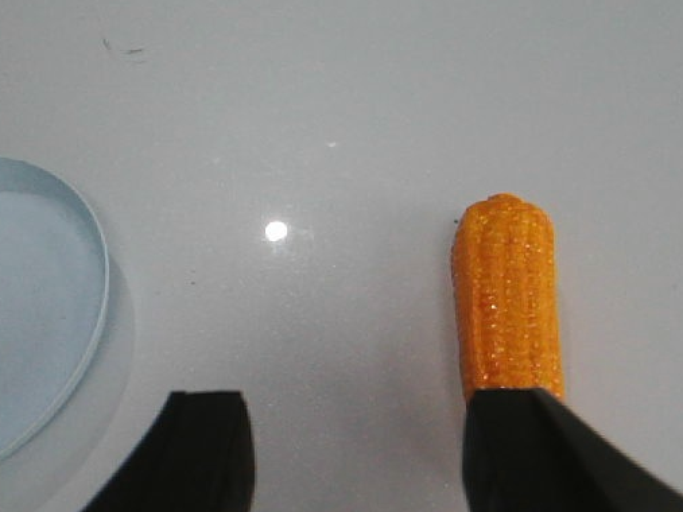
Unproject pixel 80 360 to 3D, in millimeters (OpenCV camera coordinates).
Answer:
(-129, 51, 328)

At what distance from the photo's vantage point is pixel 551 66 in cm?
39.8

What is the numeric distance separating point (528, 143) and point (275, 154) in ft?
0.470

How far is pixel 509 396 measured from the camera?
0.361ft

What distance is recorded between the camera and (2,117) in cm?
41.4

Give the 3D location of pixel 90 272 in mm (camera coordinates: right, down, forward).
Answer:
(-133, 9, 355)

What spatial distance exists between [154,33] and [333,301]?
231 mm

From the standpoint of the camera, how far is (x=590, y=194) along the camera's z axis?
354 millimetres

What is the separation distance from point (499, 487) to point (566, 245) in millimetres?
268

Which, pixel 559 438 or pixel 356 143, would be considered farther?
pixel 356 143

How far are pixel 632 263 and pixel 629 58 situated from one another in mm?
138

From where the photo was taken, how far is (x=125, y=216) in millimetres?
371

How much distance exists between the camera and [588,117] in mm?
378

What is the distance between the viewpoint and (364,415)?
0.308 meters

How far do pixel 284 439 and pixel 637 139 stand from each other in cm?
24.9

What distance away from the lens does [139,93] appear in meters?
0.415

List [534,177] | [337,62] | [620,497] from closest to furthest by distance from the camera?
[620,497] < [534,177] < [337,62]

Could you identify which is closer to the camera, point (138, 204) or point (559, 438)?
point (559, 438)

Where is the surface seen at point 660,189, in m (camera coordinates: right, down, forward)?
(0.168, -0.035, 0.352)

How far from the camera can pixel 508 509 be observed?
0.087 meters

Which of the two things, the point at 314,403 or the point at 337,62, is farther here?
the point at 337,62

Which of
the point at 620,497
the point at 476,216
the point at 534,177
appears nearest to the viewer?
the point at 620,497

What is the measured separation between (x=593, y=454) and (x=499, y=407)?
20 mm
